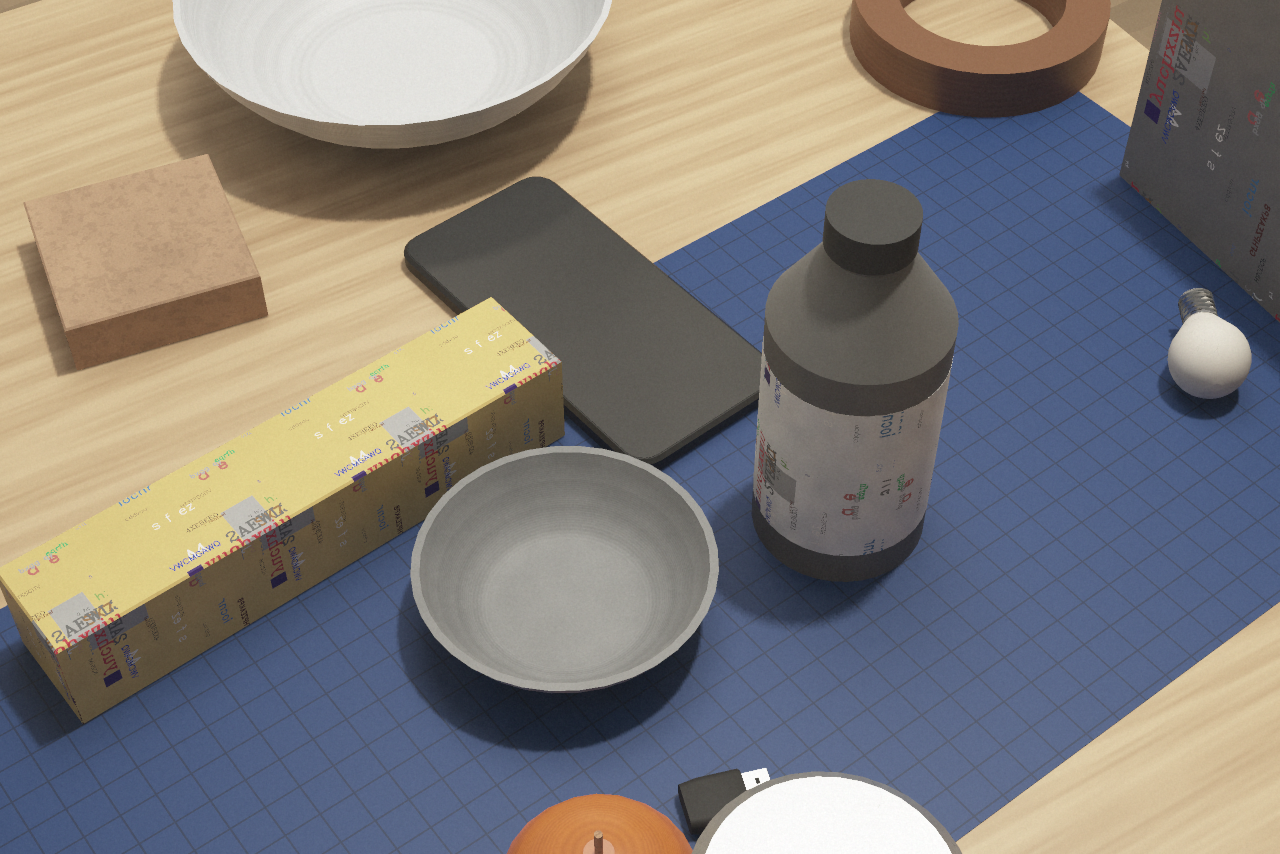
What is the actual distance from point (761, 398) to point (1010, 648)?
0.402 feet

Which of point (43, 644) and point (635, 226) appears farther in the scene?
point (635, 226)

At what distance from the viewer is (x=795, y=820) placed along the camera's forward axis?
0.496 meters

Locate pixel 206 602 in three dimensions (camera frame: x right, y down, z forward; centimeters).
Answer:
(-14.5, 5.9, 64.8)

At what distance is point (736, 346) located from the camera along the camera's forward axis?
75.0cm

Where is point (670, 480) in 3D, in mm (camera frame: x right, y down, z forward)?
(11, 19, 680)

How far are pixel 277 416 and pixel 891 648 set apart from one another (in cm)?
22.9

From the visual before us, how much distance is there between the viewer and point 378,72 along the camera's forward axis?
87.0 cm

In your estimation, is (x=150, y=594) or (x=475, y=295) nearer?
(x=150, y=594)

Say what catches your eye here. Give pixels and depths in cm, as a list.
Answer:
- bottle [852, 391]: 61.1 cm
- box [145, 260]: 76.1 cm

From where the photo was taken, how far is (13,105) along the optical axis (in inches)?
33.87

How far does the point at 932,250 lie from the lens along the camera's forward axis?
79.8 centimetres

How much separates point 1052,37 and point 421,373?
34.2 centimetres

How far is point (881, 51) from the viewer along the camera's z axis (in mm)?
858

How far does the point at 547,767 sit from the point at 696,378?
17.5 centimetres

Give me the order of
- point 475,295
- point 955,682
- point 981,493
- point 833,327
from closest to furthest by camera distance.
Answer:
1. point 833,327
2. point 955,682
3. point 981,493
4. point 475,295

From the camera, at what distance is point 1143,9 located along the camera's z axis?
94.99 inches

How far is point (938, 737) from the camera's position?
2.106 feet
